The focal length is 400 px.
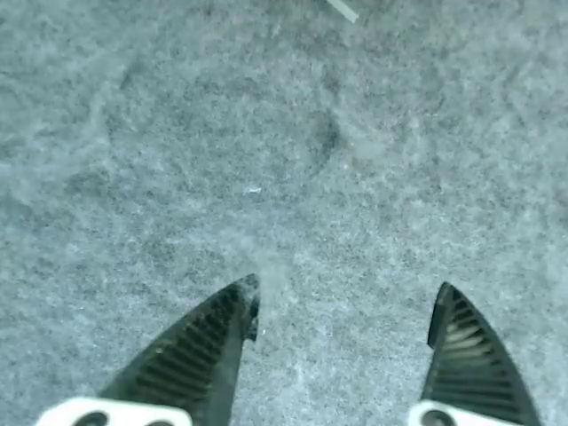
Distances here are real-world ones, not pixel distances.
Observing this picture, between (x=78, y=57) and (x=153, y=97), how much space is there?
34 millimetres

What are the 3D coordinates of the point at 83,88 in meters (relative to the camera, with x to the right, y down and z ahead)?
(-0.085, -0.050, 0.161)

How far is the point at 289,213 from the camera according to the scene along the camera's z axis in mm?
164

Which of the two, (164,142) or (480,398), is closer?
(480,398)

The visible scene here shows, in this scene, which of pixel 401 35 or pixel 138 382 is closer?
pixel 138 382

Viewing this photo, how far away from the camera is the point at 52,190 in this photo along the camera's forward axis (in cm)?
15.8

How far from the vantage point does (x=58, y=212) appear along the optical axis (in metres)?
0.16

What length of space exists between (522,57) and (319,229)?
115 mm

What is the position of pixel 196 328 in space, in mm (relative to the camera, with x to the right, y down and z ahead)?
(-24, 29, 100)

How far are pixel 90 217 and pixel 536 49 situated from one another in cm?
20.0

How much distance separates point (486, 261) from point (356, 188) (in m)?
0.06

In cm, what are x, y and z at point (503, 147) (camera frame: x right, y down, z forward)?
(8.8, -2.8, 16.9)

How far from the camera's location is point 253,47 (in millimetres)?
167

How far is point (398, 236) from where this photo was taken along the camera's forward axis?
0.17 metres

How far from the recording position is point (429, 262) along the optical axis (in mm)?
166

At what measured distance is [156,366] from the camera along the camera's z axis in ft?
0.29

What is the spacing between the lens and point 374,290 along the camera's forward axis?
0.17 metres

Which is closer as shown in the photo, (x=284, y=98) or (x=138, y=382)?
(x=138, y=382)

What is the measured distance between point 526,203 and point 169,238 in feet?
0.49

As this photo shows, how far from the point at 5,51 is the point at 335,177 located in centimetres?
14.3

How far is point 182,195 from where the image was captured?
16.2 cm
